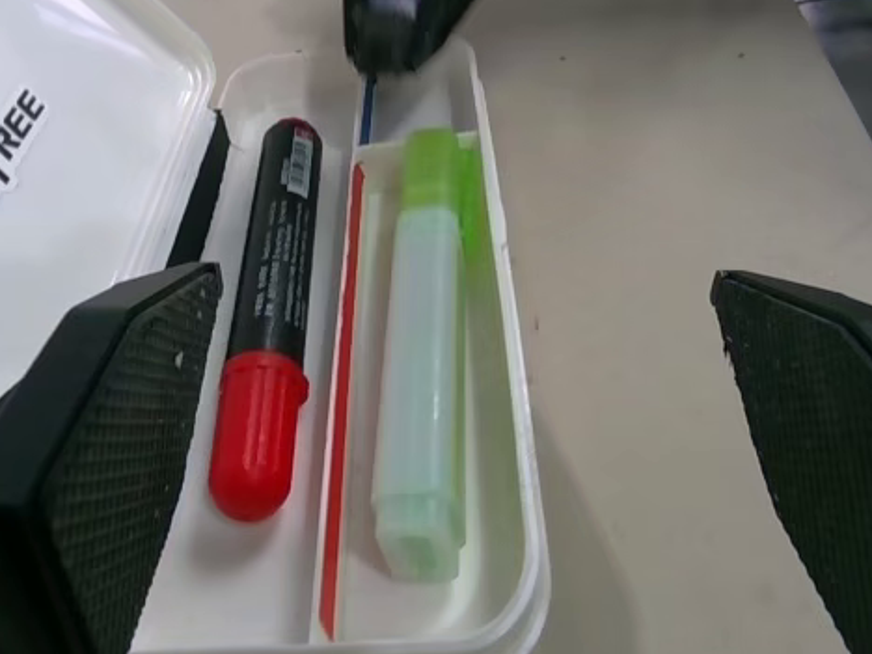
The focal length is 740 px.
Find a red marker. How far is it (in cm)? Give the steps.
Position in the image: (265, 323)
Opposite edges: (233, 314), (307, 327)
Apparent size = √((307 - 233)² + (327 - 314)²) = 75 px
True size ≈ 1.9 cm
Distance from the camera = focal length × true size / apparent size = 740 × 1.9 / 75 = 18.7 cm
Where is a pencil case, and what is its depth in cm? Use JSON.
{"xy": [2, 148], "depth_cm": 19.0}
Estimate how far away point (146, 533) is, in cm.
7.5
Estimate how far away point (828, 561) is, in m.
0.07
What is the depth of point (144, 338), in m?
0.08
